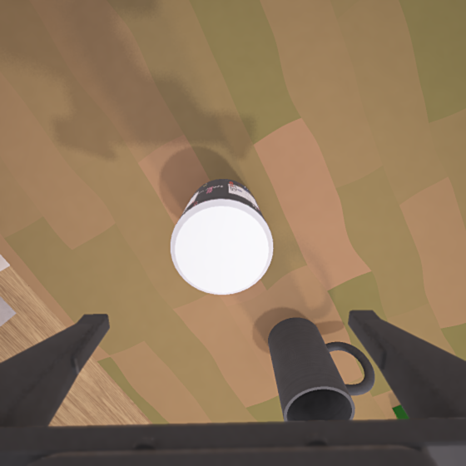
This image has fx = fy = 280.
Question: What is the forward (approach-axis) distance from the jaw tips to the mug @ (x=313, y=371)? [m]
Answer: 0.116m

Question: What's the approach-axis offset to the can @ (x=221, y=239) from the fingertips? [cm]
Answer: 8.2cm

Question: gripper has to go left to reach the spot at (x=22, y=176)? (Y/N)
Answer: Y

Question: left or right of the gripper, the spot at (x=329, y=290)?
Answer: right

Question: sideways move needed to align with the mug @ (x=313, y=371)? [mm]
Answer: right 80mm

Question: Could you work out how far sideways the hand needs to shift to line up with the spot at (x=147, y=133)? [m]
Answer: left 0.079m

